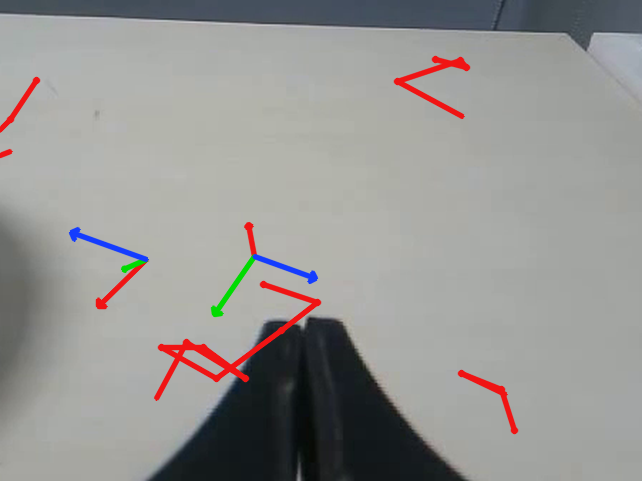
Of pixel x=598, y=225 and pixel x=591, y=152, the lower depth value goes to pixel x=598, y=225.
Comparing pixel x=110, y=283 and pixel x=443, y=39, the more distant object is pixel x=443, y=39.
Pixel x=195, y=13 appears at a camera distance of 88.0 centimeters.
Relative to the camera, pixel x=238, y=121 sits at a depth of 51.8 centimeters.
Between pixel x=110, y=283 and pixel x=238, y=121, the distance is 18.9 centimeters.
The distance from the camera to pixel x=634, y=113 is 58.8 centimeters.
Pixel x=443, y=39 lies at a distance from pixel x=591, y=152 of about 21.4 centimeters.
